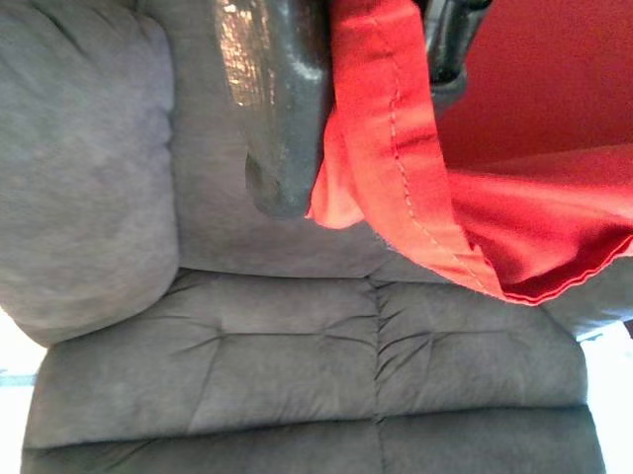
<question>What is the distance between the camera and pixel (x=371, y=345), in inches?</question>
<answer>37.4</answer>
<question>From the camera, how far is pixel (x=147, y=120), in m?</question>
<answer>0.413</answer>
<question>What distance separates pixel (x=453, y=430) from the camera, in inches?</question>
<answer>37.1</answer>
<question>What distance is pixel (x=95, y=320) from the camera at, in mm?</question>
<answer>713</answer>
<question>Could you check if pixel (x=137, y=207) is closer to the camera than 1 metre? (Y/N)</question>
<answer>Y</answer>
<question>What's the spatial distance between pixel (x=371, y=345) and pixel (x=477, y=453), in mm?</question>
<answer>353</answer>
